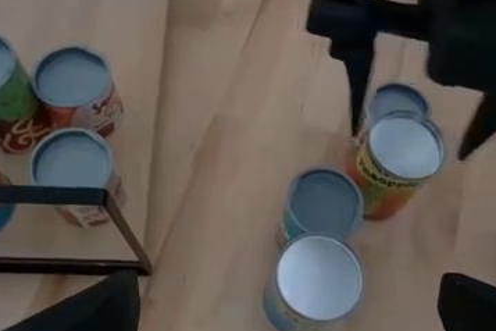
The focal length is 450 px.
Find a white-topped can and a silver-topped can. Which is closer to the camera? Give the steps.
White-topped can: at (314, 289), depth ≈ 33.5 cm
Silver-topped can: at (74, 81), depth ≈ 37.7 cm
Depths: 33.5 < 37.7
Answer: white-topped can
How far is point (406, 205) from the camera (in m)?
0.469
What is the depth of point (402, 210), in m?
0.466
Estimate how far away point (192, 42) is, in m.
0.521
